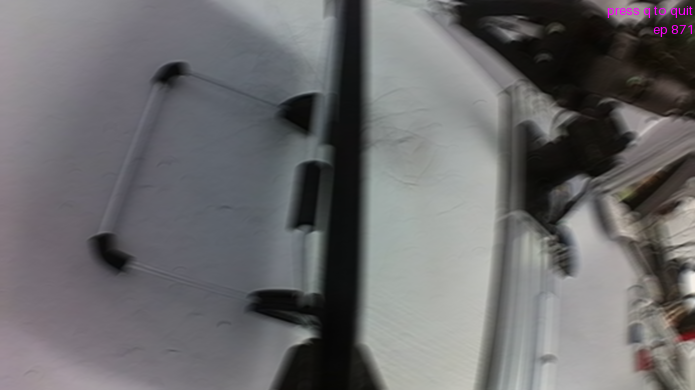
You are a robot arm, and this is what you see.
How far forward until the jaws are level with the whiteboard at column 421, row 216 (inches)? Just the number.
10.0
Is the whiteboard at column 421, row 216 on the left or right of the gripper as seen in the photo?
right
